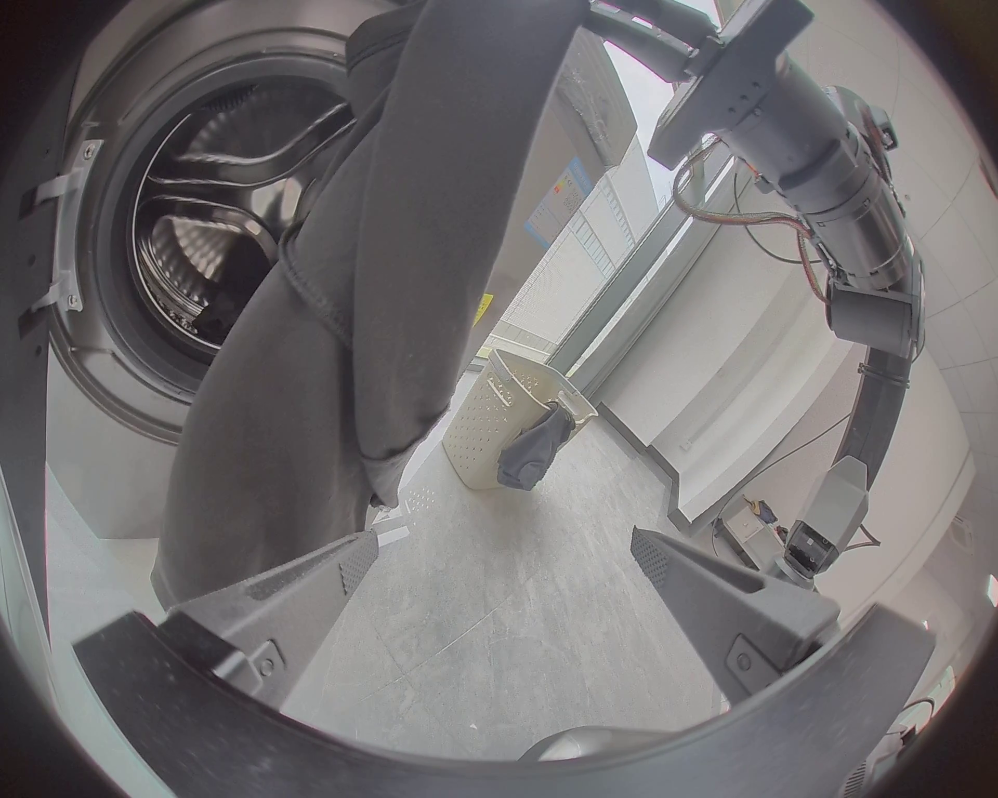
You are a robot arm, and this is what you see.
Q: Give the depth of the cream perforated laundry basket relative to the camera. In centimeters, please.
A: 64.9 centimetres.
Q: how wide the cloth near (524, 461) is (centimeters)?
A: 9.7 centimetres.
Q: At what distance from the camera does the cloth near (524, 461) appear (centimeters)?
A: 60.0 centimetres.
Q: What would a ruler say the cloth near (524, 461) is, lengthwise (centimeters)?
A: 24.1 centimetres.
